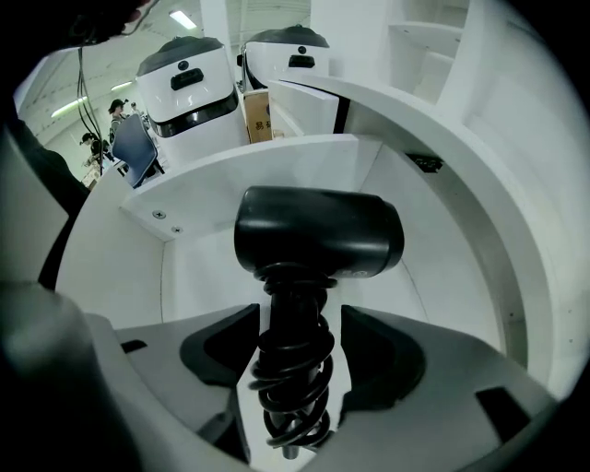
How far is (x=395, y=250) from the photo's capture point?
9.1 cm

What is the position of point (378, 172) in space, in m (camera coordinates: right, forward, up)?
(0.100, 0.147, 0.077)

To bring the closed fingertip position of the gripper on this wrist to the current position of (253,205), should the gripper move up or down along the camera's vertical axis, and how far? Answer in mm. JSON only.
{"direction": "up", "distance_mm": 74}

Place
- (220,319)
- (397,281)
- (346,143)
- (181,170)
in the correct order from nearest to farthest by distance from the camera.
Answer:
1. (220,319)
2. (181,170)
3. (346,143)
4. (397,281)

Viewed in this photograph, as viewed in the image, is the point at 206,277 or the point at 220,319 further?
the point at 206,277

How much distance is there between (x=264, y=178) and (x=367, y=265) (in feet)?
0.392

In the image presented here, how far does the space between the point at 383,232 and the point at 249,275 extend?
126mm

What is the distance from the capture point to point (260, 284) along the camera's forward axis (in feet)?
0.427

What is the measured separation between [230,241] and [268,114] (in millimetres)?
637

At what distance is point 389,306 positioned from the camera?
131 mm

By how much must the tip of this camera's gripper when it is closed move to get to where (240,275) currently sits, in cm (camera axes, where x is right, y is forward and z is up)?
(-5.0, 2.7, 1.2)

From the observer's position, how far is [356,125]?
12.8 centimetres

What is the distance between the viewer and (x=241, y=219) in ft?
0.297

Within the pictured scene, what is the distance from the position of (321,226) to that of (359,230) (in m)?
0.026

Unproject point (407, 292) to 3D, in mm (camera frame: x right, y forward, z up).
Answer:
(135, 134, -69)

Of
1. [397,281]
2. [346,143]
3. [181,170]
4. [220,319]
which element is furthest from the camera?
[397,281]

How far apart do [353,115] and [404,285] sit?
0.678 feet

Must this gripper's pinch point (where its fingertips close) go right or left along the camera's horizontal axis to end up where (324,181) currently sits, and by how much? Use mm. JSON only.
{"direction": "right", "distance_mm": 40}

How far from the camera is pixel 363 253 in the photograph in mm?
91

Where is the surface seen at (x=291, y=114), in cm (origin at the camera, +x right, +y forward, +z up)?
(-0.9, 22.7, 24.2)

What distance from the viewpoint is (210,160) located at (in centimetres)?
9.9

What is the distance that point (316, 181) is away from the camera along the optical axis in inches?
5.95

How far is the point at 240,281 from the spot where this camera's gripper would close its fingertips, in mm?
55

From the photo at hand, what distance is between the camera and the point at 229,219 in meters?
0.156

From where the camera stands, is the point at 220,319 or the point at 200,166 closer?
the point at 220,319

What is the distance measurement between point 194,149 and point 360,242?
902 mm
